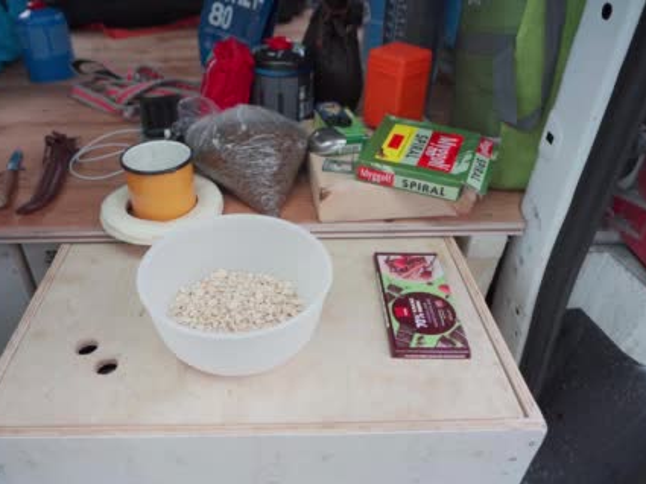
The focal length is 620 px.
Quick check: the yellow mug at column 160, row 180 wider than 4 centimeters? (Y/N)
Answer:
Y
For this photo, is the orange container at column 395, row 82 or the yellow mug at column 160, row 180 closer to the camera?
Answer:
yellow mug
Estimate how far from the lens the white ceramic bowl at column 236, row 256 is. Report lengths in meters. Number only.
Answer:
0.755
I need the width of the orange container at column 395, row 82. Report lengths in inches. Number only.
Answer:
3.6
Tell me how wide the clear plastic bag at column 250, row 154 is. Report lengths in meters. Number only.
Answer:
0.155
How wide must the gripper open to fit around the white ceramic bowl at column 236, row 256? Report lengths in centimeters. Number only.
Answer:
21.7
